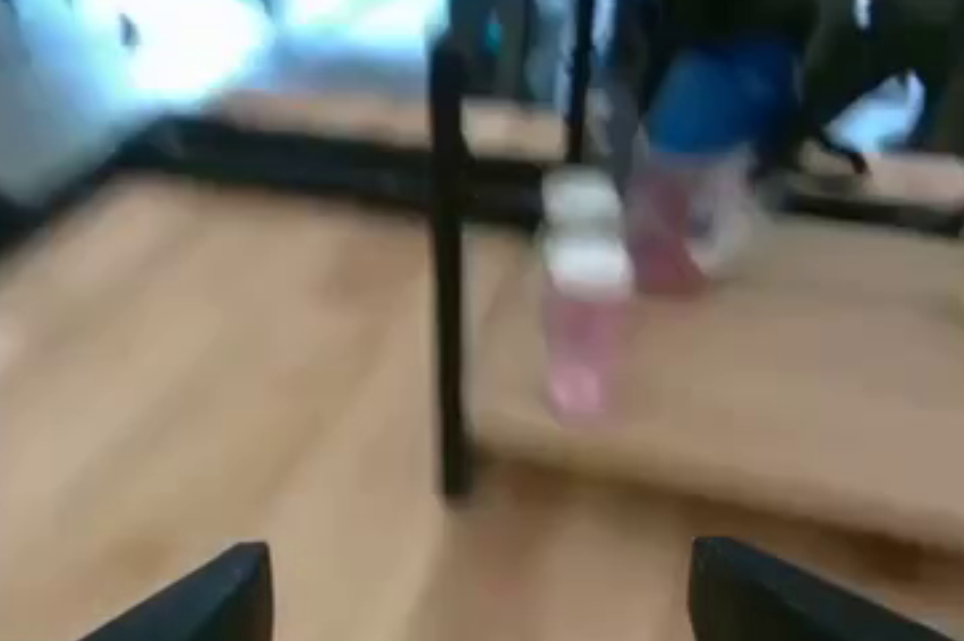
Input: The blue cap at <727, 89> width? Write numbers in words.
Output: forty-eight millimetres
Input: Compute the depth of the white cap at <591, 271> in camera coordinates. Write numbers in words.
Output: two hundred seventy-nine millimetres
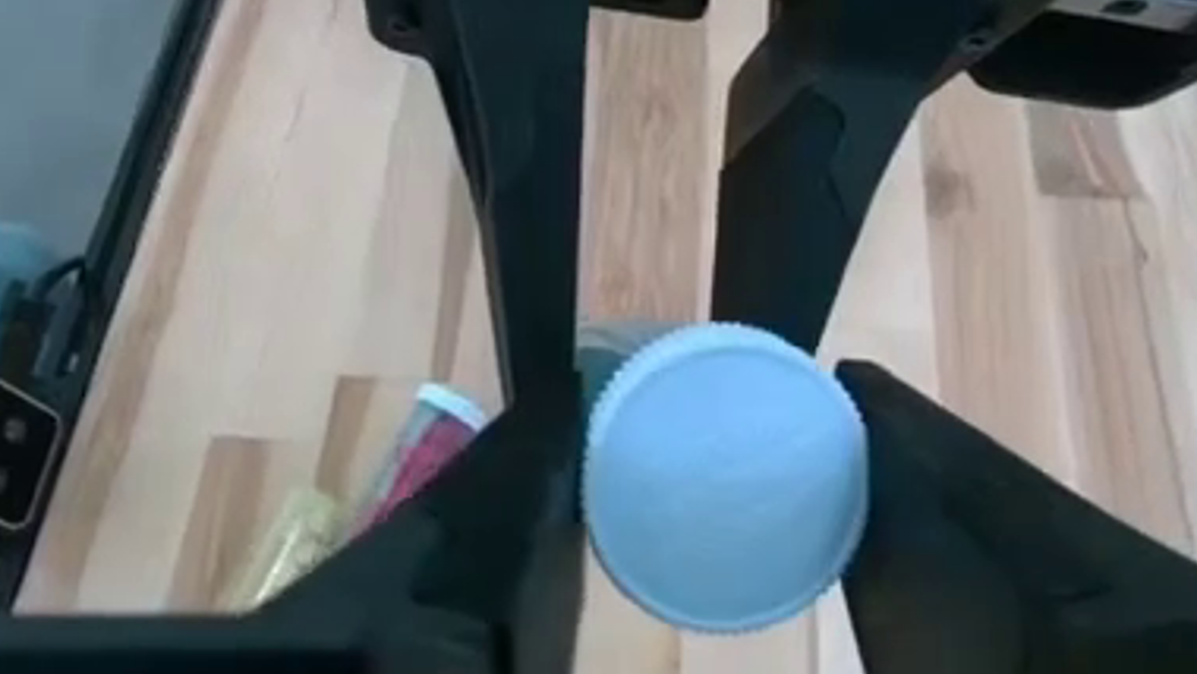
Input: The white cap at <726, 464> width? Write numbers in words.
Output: twenty-five millimetres
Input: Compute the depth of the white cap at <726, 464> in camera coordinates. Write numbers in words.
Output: eighty-nine millimetres
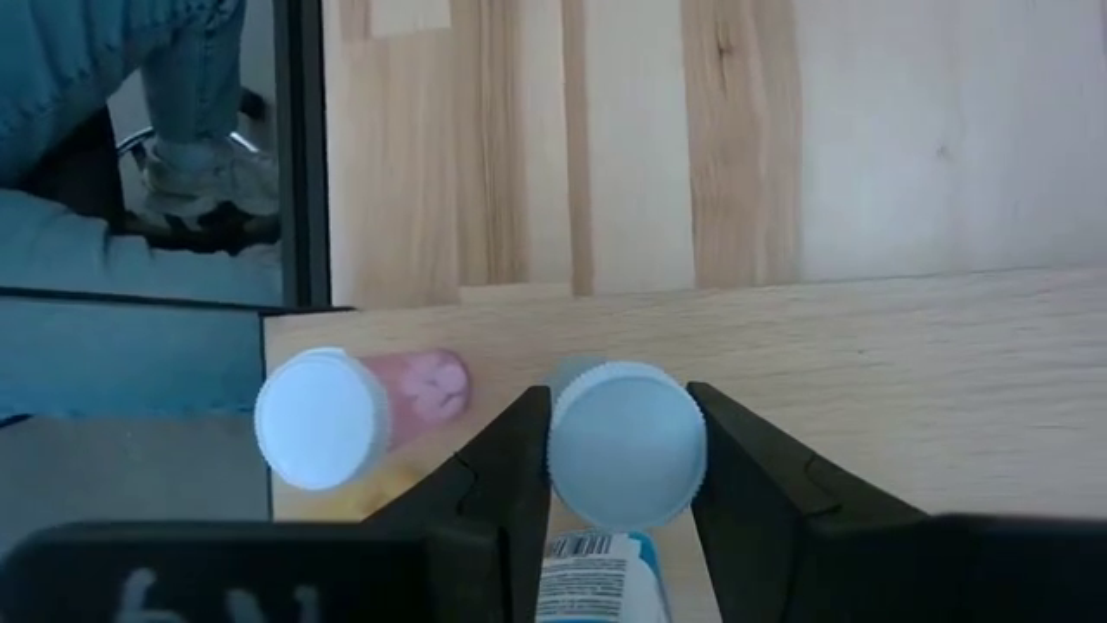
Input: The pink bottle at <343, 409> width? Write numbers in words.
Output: twenty-three millimetres
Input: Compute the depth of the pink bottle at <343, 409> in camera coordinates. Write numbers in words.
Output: one hundred seven millimetres
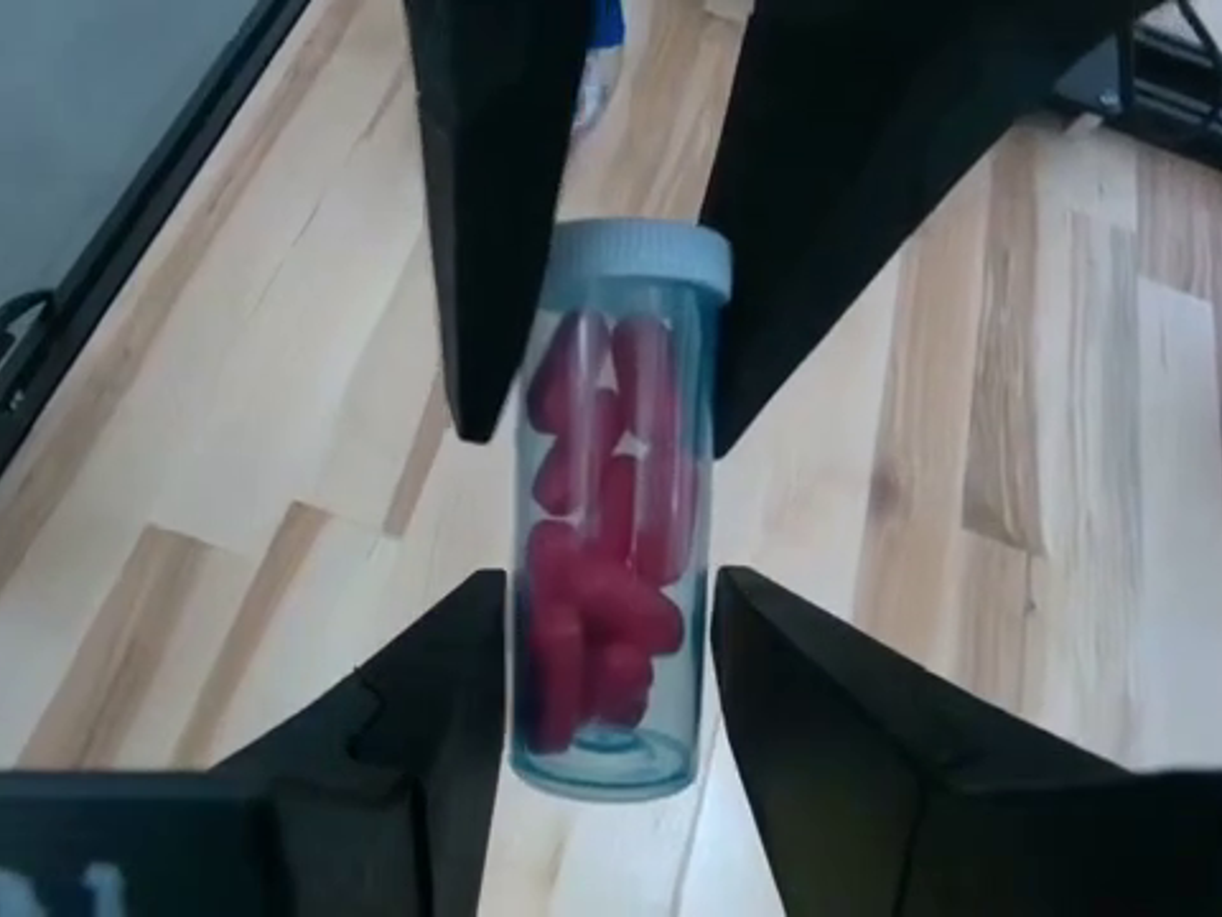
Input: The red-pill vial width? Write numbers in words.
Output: twenty-three millimetres
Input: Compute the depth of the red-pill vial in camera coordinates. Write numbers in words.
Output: ninety-four millimetres
